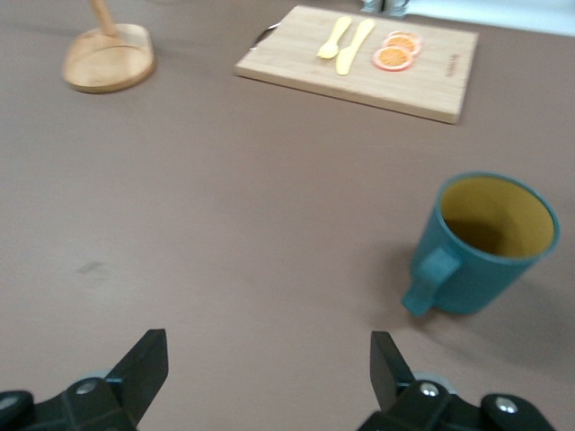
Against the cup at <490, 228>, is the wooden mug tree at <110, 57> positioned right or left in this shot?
left

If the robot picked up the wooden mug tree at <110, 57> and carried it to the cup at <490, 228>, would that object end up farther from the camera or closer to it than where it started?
closer

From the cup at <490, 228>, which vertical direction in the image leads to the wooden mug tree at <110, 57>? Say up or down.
up

